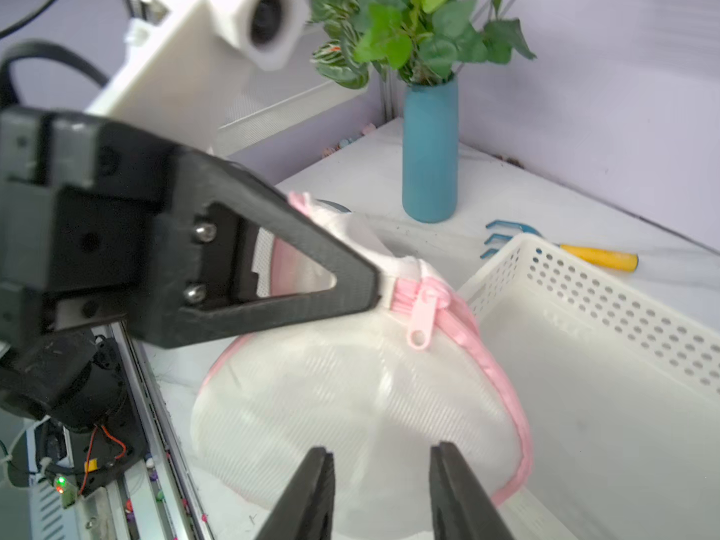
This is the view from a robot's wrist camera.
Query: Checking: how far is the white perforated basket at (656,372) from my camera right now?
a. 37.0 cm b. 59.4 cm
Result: a. 37.0 cm
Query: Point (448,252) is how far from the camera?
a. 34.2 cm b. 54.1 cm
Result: b. 54.1 cm
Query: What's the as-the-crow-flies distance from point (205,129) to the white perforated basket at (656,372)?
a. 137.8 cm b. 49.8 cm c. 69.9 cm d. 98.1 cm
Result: b. 49.8 cm
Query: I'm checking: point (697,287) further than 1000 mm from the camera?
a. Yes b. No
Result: b. No
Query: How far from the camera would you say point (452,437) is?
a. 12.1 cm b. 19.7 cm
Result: a. 12.1 cm
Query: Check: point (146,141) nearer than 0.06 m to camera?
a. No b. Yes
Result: a. No
